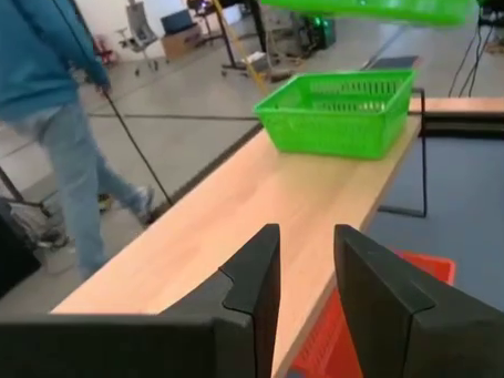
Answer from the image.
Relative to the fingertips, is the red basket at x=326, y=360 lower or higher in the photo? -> lower
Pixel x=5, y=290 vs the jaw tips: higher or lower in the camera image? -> lower
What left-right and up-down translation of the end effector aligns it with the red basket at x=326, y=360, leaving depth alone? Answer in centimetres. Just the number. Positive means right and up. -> (4.0, -22.0)
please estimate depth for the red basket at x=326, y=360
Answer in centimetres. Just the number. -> 33.8
